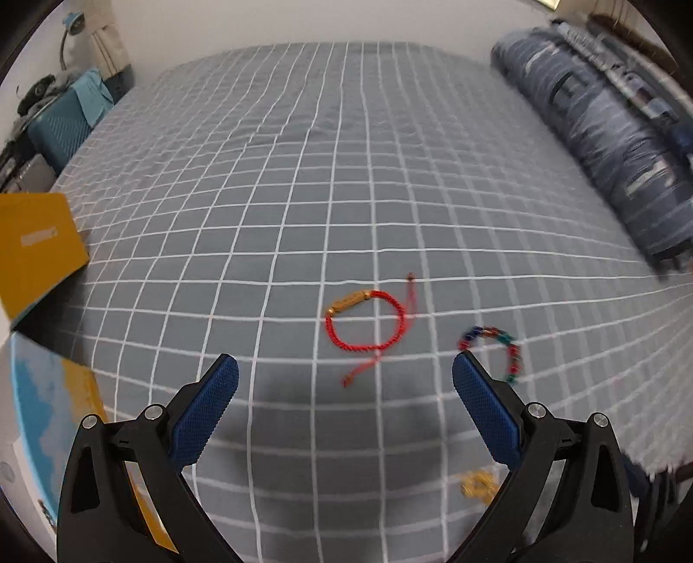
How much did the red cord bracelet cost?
Can't tell from the photo.
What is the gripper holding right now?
The gripper isn't holding anything; its jaws are open and empty.
What's the depth to the surface at [246, 317] (centimetres)? Roughly is fine.
22 cm
So how far away from us is the gold tube located at [351, 301] in this picture (centimetres)? Roughly is fine.
23 cm
which one closer to camera, the surface at [299, 253] or the surface at [447, 362]?
the surface at [447, 362]
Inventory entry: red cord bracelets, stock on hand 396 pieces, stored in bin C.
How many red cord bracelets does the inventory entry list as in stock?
396 pieces
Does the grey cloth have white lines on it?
Yes, it does.
What's the camera's distance to the surface at [302, 201] (centimetres)? Roughly is fine.
30 cm
